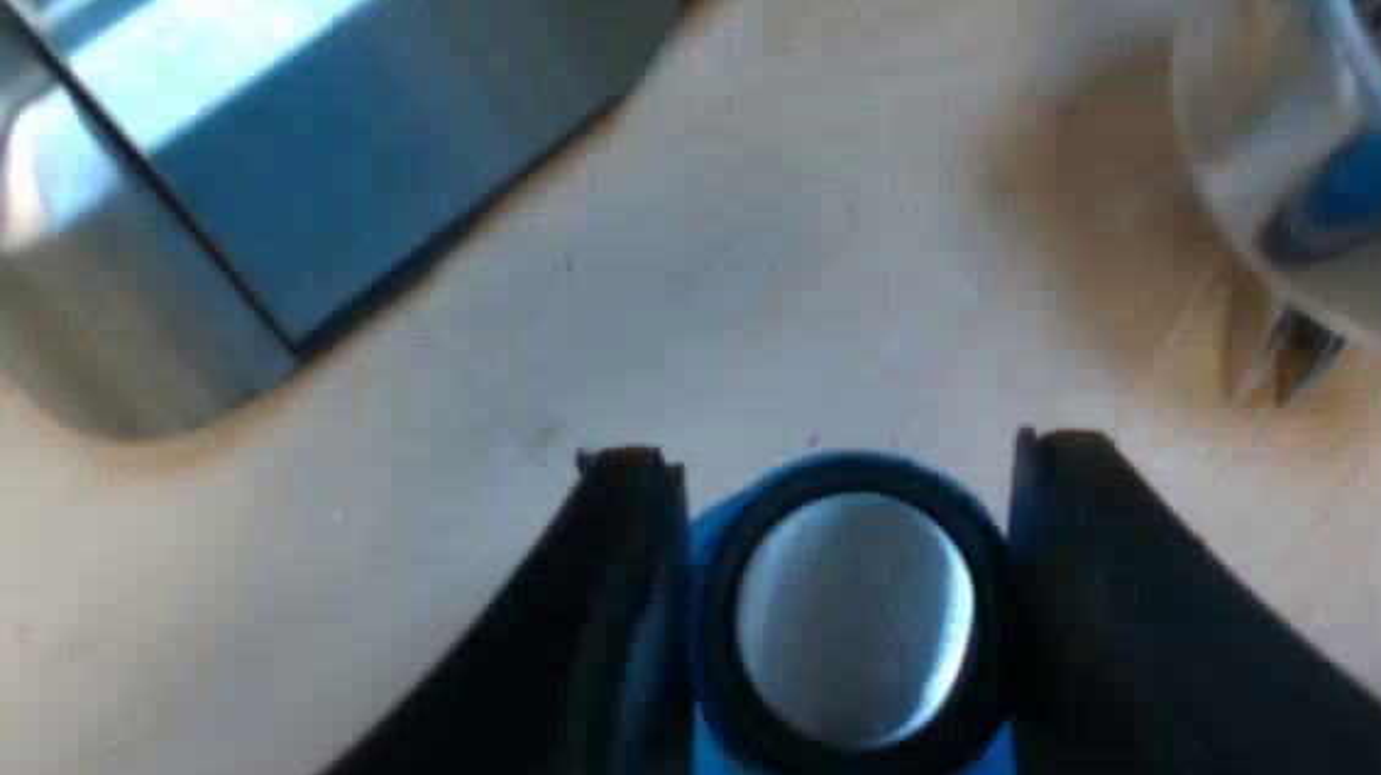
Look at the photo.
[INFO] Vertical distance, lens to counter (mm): 182
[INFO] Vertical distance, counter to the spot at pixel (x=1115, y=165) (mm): 0
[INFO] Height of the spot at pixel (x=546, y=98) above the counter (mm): 25
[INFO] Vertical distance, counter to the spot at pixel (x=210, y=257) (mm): 38
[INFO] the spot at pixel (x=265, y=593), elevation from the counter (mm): 0
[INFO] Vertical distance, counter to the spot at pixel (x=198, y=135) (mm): 50
